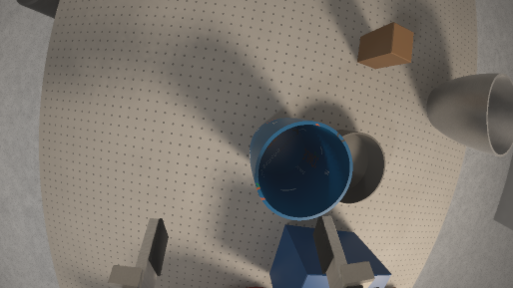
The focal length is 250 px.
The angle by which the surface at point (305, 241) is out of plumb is 0°.
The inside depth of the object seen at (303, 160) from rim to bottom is 9.5 cm.
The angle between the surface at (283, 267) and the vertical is 0°.
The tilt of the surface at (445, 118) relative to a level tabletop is 81°.
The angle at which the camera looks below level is 79°.
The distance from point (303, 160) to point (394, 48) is 14.4 cm.
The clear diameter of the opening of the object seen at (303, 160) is 6.5 cm.
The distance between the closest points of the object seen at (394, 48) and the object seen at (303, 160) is 9.7 cm.
